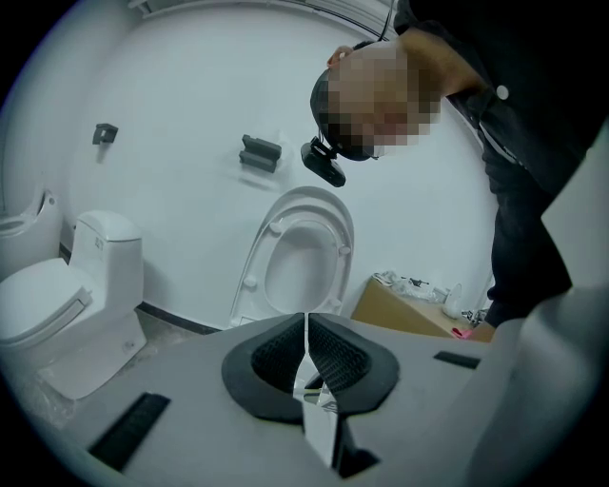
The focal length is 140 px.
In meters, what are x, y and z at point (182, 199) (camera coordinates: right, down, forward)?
(-0.637, -0.223, 0.600)

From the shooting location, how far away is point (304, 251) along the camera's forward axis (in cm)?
52.8

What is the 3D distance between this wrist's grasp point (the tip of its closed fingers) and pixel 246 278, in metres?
0.38

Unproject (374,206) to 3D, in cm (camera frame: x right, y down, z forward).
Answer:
(42.4, -21.2, 80.5)

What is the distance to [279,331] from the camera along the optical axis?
0.08 metres

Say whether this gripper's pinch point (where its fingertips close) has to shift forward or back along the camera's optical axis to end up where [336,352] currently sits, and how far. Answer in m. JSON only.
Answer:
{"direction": "back", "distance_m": 0.037}

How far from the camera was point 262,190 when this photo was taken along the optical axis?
0.68 m

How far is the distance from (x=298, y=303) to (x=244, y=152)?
0.69 metres

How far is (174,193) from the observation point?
1.889ft

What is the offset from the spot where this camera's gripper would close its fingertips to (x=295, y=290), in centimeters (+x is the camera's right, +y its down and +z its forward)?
(-4.1, 12.9, 41.0)

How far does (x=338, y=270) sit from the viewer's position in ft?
1.73

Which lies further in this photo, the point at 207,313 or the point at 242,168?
the point at 207,313

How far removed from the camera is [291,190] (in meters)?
0.52

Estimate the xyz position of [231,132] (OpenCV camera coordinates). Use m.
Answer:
(-0.361, -0.544, 0.566)

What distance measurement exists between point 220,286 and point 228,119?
0.91 meters

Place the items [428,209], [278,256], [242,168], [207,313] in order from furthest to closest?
[428,209] > [207,313] > [242,168] > [278,256]

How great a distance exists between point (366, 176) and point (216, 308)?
120.2 cm

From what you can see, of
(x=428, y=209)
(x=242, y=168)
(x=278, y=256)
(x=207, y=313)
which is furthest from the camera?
(x=428, y=209)

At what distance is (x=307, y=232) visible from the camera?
51.8 cm

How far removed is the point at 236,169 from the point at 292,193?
0.35 meters

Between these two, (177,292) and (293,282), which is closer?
(293,282)

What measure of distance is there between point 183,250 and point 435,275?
1.96m

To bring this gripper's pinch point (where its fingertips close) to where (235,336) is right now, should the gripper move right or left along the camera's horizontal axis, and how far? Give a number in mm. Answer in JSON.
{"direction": "left", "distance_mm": 49}

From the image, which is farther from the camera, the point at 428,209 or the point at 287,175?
the point at 428,209

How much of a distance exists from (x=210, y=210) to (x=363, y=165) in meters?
0.86

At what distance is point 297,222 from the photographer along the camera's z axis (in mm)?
488

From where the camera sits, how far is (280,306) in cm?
47.7
